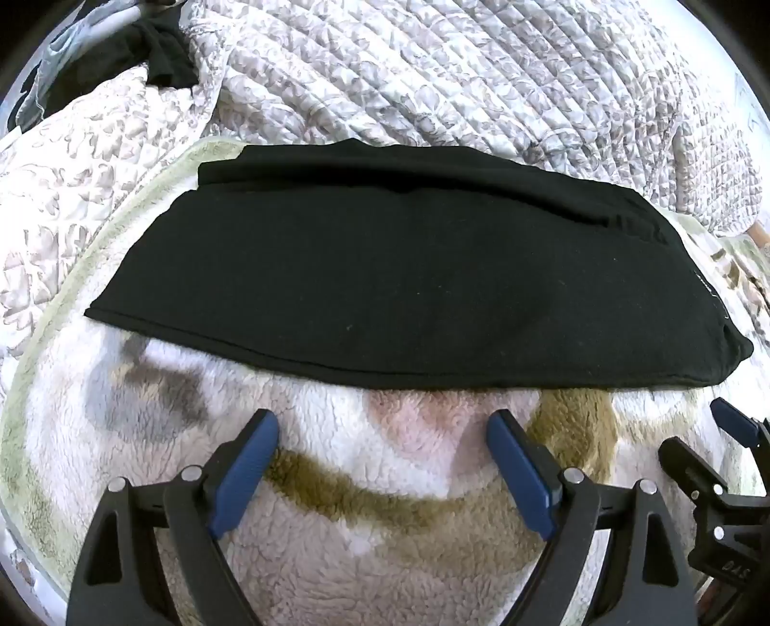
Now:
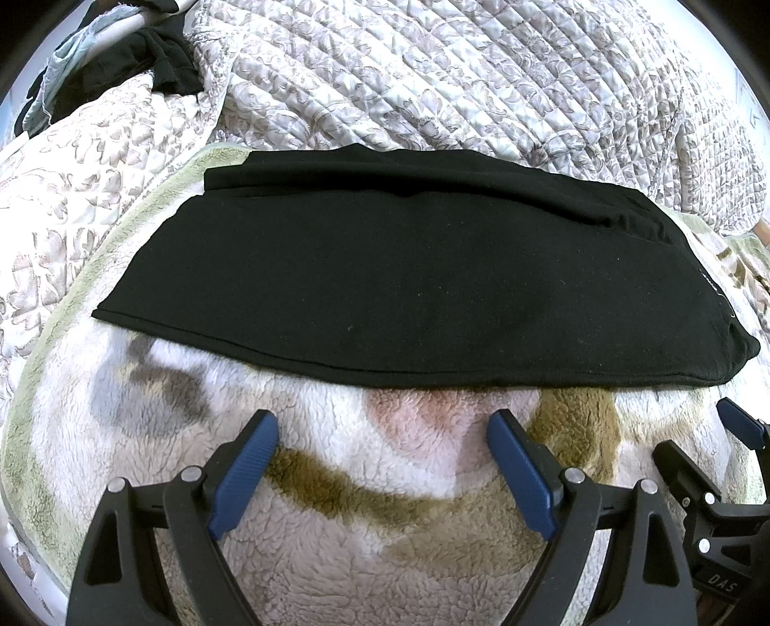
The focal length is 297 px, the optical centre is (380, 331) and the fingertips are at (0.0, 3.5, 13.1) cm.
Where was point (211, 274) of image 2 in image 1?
[203, 269]
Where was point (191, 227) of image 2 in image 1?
[185, 222]
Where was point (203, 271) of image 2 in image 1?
[195, 266]
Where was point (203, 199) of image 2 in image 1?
[197, 194]
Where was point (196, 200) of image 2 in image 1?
[190, 195]
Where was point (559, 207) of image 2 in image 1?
[558, 207]
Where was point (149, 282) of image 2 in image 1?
[142, 279]
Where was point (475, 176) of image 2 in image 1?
[474, 172]
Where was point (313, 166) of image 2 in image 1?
[308, 161]
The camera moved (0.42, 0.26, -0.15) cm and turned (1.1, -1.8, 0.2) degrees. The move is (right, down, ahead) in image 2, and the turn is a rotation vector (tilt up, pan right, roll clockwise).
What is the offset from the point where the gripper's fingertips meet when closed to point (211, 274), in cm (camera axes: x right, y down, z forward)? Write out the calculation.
Same point in image 1: (203, 269)
Lens distortion: too large to triangulate
Depth by eye ≈ 15.1 cm
Right of the camera ≈ -9.9 cm
Down from the camera ≈ -3.3 cm
From the fingertips = (right, down, depth) − fingertips = (-9.9, -3.3, 15.1) − (0.0, 3.5, 13.1) = (-9.9, -6.8, 2.0) cm
Is that point where the fingertips would close? no
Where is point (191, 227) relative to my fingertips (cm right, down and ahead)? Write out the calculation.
Same point in image 1: (185, 222)
Lens distortion: too large to triangulate
Depth by eye ≈ 18.1 cm
Right of the camera ≈ -14.3 cm
Down from the camera ≈ -7.9 cm
From the fingertips = (right, down, depth) − fingertips = (-14.3, -7.9, 18.1) − (0.0, 3.5, 13.1) = (-14.3, -11.4, 5.0) cm
Is that point where the fingertips would close? no
